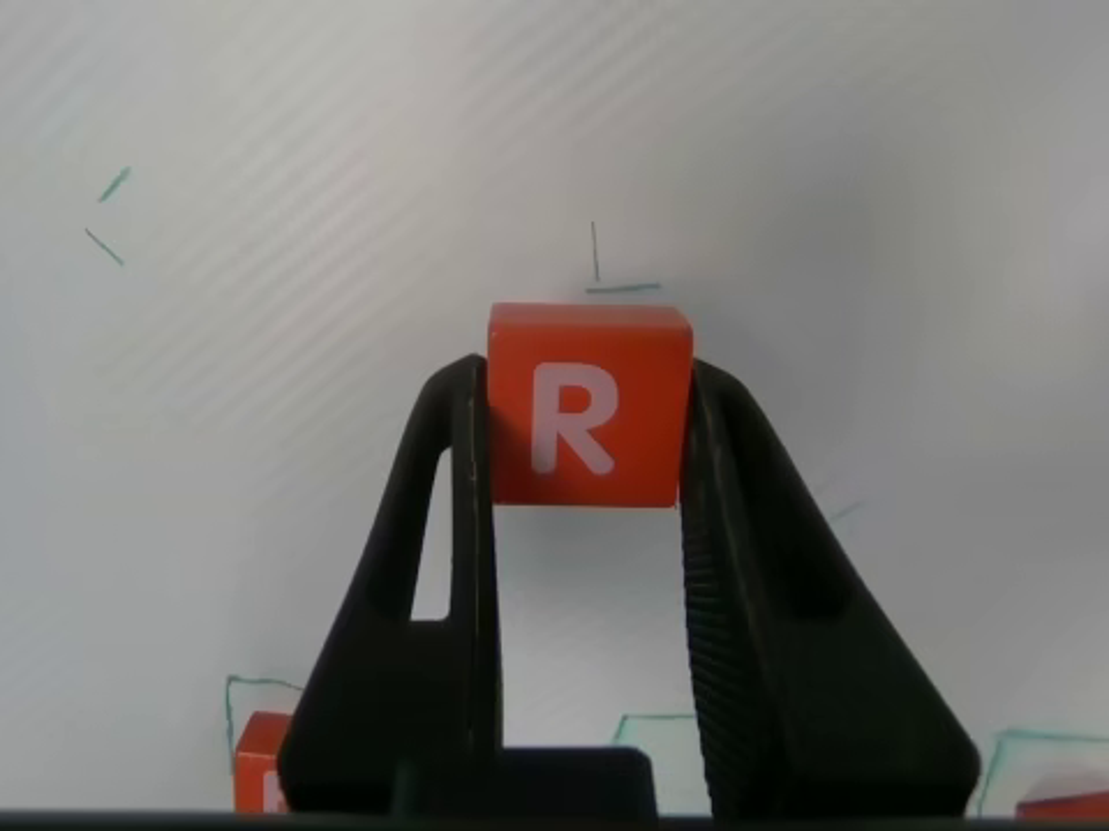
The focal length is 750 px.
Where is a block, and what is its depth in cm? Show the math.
Pixel: (585, 361)
Endpoints: (489, 403), (685, 407)
Size in pixels = sqrt((685 - 489)**2 + (407 - 403)**2) = 196 px
Actual size ~ 2.9 cm
Depth = focal length * actual size / size in pixels = 750 * 2.9 / 196 = 11.1 cm
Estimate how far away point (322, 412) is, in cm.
17.5
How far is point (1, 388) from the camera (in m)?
0.175
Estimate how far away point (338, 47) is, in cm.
14.8
